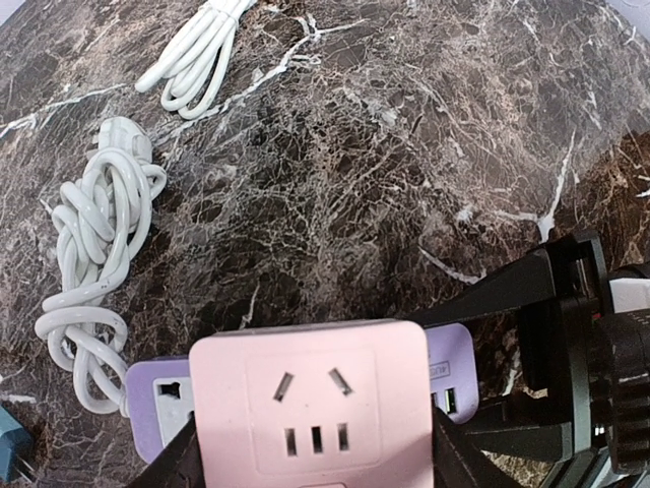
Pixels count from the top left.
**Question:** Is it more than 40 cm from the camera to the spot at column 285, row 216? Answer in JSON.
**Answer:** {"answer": false}

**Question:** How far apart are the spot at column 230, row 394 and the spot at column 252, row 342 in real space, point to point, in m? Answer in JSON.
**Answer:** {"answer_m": 0.014}

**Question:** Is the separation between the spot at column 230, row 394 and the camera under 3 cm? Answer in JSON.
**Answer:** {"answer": false}

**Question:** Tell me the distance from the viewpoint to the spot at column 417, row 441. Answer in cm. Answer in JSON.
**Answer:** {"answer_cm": 7.6}

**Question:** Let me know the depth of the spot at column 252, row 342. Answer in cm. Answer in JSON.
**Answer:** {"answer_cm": 7.9}

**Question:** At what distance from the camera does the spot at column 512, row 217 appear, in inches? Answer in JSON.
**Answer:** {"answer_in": 8.2}

